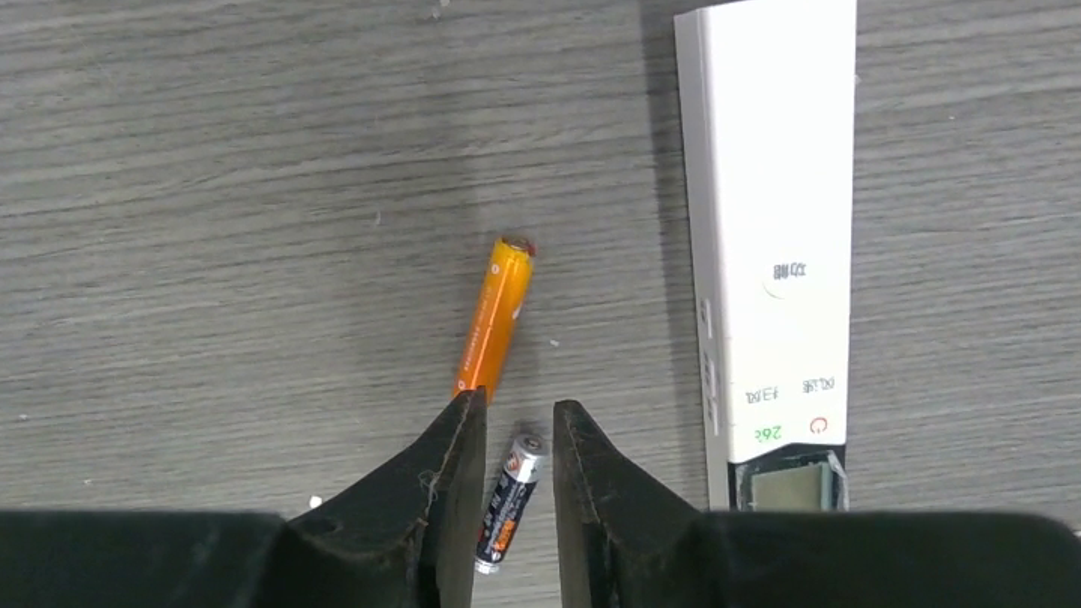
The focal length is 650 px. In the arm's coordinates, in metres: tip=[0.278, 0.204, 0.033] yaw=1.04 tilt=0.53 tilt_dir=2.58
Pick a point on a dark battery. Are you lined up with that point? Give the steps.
Dark battery: at (507, 503)
Where the gripper would land: (516, 373)
Gap right in the picture ≈ -0.003 m
Gap up in the picture ≈ -0.034 m
Picture right, in the arm's axes = (cos(yaw), sin(yaw)) = (cos(1.04), sin(1.04)) = (0.506, 0.862)
Picture up, in the arm's axes = (-sin(yaw), cos(yaw)) = (-0.862, 0.506)
Move = gap right * picture right + gap up * picture up = -0.003 * (0.506, 0.862) + (-0.034) * (-0.862, 0.506) = (0.028, -0.020) m
New position = tip + move = (0.278, 0.204) + (0.028, -0.020) = (0.306, 0.184) m
Distance to move = sqrt(0.028^2 + (-0.020)^2) = 0.034 m
Lined up (within 0.02 m)? 0.034 >= 0.02, so no
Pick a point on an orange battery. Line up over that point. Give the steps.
Orange battery: at (492, 318)
Where the gripper would land: (516, 373)
Gap right in the picture ≈ -0.006 m
Gap up in the picture ≈ 0.018 m
Picture right, in the arm's axes = (cos(yaw), sin(yaw)) = (cos(1.04), sin(1.04)) = (0.506, 0.862)
Picture up, in the arm's axes = (-sin(yaw), cos(yaw)) = (-0.862, 0.506)
Move = gap right * picture right + gap up * picture up = -0.006 * (0.506, 0.862) + 0.018 * (-0.862, 0.506) = (-0.019, 0.004) m
New position = tip + move = (0.278, 0.204) + (-0.019, 0.004) = (0.259, 0.208) m
Distance to move = sqrt((-0.019)^2 + 0.004^2) = 0.019 m
Already lined up (within 0.02 m)? 0.019 < 0.02, so yes
